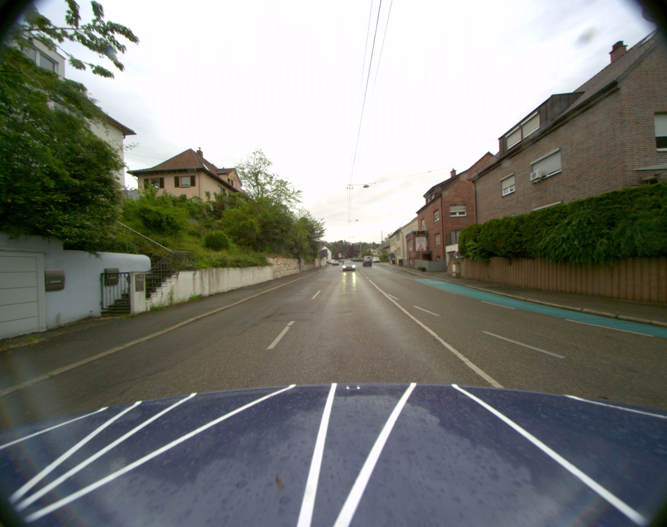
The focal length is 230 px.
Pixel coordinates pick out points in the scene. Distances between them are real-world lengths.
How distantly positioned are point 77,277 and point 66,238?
2.05 m

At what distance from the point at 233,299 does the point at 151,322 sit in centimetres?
431

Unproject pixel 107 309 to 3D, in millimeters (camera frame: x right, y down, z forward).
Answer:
(-7880, 1498, 8129)

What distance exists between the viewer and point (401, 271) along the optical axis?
30.0 meters

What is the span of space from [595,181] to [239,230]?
2104 cm

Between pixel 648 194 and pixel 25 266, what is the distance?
18578mm

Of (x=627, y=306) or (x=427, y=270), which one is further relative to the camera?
(x=427, y=270)

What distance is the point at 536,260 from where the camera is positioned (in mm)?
11408

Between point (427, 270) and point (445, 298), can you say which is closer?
point (445, 298)

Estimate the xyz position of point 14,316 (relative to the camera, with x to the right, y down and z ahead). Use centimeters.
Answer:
(-794, 124, 579)

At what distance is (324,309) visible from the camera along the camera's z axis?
853 centimetres

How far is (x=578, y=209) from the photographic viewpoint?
9.22 m

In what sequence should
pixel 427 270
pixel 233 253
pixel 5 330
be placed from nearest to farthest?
1. pixel 5 330
2. pixel 233 253
3. pixel 427 270

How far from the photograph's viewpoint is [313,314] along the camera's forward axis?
26.3 feet

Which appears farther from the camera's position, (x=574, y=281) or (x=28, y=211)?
(x=574, y=281)

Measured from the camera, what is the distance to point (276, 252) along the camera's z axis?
88.0 feet

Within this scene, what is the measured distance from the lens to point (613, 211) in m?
8.32

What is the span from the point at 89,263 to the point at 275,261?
15887mm

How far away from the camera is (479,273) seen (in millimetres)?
15921

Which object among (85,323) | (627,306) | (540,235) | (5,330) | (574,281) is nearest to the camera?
(5,330)

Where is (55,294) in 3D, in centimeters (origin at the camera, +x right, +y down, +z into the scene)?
(-792, 80, 664)

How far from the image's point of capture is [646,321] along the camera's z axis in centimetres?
651

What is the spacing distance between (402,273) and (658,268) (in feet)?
60.1
